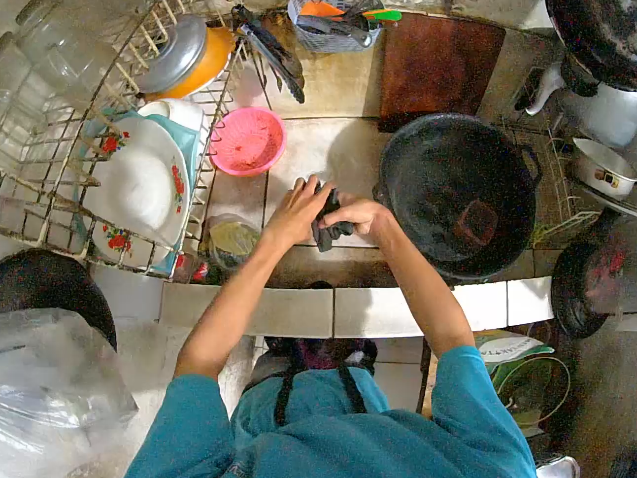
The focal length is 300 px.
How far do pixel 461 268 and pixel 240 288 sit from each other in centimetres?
53.9

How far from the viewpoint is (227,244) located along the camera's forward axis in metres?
0.742

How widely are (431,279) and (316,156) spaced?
1.750ft

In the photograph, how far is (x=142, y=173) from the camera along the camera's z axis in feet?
1.195

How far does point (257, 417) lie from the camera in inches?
18.34

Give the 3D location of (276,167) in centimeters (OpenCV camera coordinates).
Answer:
(-11.6, -20.1, 83.1)

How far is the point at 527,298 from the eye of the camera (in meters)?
0.571

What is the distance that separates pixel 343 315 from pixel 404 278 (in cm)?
19.6

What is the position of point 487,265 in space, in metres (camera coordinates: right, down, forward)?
(0.426, 0.070, 0.676)

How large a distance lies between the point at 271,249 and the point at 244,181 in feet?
1.435

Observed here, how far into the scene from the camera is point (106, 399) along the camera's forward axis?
0.249 m

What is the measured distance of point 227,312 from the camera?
389mm

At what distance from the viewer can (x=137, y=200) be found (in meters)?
0.376

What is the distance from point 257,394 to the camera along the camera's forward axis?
1.825 feet

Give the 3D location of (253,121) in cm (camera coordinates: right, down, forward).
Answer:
(-18.6, -34.0, 81.7)

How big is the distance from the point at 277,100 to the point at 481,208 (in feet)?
2.070

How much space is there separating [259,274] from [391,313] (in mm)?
300

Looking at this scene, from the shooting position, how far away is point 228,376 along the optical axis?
1.170 meters
